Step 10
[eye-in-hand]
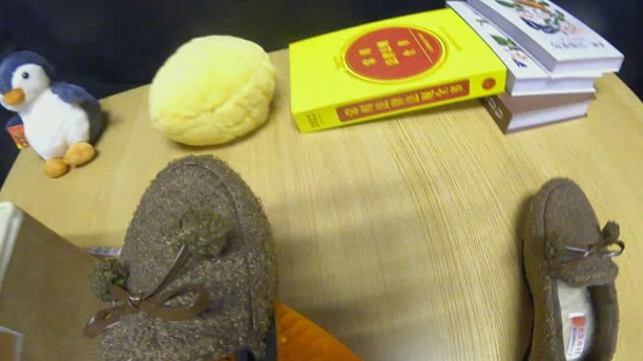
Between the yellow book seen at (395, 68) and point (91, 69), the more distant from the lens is point (91, 69).
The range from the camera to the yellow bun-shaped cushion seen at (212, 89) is 14 in.
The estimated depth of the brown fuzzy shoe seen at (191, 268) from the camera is 5 in.
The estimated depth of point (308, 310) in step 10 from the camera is 12 in.
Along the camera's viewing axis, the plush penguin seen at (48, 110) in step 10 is 15 in out.
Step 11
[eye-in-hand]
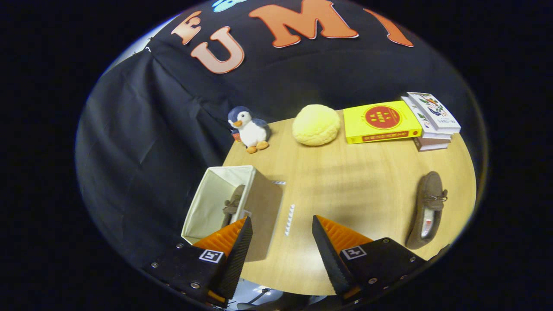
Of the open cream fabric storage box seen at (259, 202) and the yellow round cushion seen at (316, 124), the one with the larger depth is the yellow round cushion.
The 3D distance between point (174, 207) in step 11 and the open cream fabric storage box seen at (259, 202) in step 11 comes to 32 in.
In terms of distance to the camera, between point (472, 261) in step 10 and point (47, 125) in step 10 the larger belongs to point (47, 125) in step 10.
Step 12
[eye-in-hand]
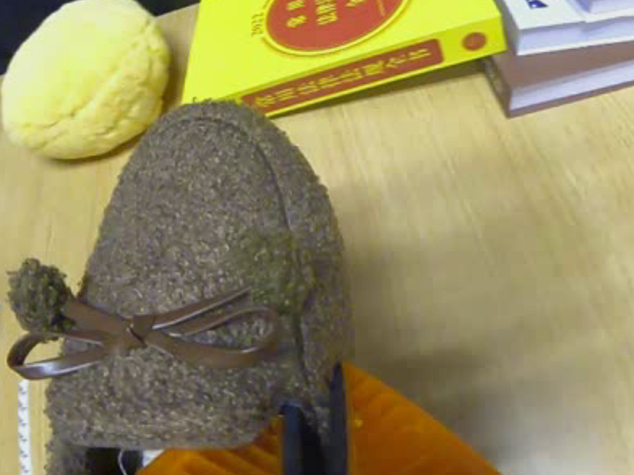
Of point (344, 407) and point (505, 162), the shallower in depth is point (344, 407).
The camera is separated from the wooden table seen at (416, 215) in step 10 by 13 in.
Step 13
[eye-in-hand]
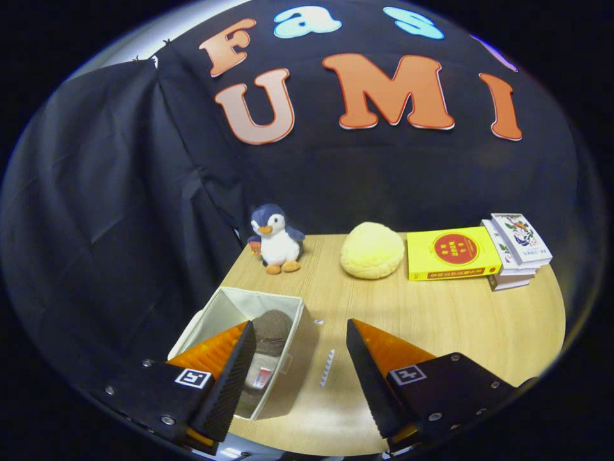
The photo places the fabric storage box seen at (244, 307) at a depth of 17 in.
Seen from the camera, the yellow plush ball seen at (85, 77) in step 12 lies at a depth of 15 in.
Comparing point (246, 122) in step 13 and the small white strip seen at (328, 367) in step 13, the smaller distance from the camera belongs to the small white strip seen at (328, 367) in step 13.
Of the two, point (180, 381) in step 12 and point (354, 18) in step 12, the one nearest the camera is point (180, 381) in step 12.
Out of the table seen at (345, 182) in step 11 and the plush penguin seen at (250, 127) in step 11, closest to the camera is the table.
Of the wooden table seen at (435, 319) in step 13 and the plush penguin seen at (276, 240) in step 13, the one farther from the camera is the plush penguin.
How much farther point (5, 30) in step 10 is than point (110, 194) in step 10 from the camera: 3 in.
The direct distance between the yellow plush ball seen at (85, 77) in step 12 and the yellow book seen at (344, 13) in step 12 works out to 9 in.
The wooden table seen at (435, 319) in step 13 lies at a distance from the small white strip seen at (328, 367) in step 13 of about 11 in.
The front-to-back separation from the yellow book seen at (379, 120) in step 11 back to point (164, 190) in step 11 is 12 in.
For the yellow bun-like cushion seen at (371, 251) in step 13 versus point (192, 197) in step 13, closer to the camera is the yellow bun-like cushion seen at (371, 251) in step 13.
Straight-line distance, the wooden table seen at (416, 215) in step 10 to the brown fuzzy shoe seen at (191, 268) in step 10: 10 in.
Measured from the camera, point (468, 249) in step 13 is 18 in away.
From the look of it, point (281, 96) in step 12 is 16 in from the camera.
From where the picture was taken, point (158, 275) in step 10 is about 5 in away.
